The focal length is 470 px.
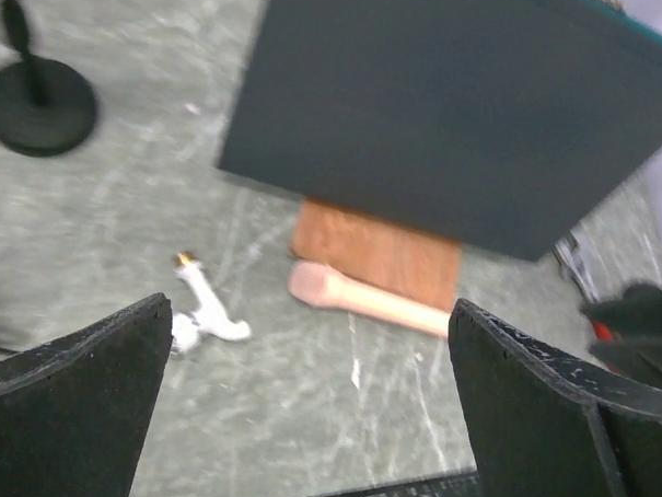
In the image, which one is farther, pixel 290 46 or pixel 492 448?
pixel 290 46

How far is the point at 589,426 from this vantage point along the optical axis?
0.070 m

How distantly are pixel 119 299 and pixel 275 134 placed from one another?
226 mm

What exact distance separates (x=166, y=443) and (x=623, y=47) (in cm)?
55.6

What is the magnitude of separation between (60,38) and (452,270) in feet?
1.743

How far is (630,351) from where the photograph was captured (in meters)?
0.378

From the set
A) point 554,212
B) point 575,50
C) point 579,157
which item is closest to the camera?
point 575,50

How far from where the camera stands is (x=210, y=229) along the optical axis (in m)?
0.519

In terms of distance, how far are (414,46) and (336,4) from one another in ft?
0.254

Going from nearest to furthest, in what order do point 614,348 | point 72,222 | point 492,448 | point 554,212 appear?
1. point 492,448
2. point 614,348
3. point 72,222
4. point 554,212

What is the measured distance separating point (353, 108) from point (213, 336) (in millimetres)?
270

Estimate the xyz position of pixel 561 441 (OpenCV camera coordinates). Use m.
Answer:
(0.038, 0.032, 0.078)

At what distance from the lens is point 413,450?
53.6 centimetres

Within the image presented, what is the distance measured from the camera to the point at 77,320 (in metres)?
0.447

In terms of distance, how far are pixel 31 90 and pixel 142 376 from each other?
1.465 feet

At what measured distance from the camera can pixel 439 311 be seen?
1.875 feet

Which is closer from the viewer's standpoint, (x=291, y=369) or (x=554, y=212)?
(x=291, y=369)

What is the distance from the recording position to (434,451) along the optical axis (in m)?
0.546

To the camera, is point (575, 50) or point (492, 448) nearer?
point (492, 448)

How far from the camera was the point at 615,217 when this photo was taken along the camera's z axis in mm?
775

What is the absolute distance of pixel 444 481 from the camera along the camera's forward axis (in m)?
0.539

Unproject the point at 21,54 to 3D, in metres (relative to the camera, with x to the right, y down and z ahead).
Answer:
(-0.265, -0.166, 0.398)

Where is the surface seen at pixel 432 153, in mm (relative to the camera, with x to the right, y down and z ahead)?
(108, -100, 501)
